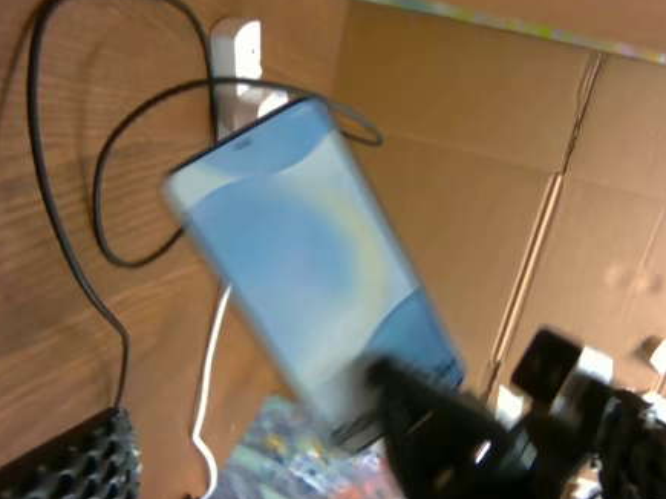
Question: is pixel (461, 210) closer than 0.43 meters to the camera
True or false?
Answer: false

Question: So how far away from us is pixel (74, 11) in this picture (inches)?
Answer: around 11.0 inches

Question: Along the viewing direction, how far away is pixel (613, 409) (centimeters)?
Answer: around 23.4 centimeters

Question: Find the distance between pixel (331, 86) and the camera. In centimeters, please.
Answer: around 90.4 centimeters

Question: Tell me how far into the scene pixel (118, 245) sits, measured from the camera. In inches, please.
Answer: around 14.8 inches

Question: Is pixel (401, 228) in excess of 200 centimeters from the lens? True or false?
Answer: false

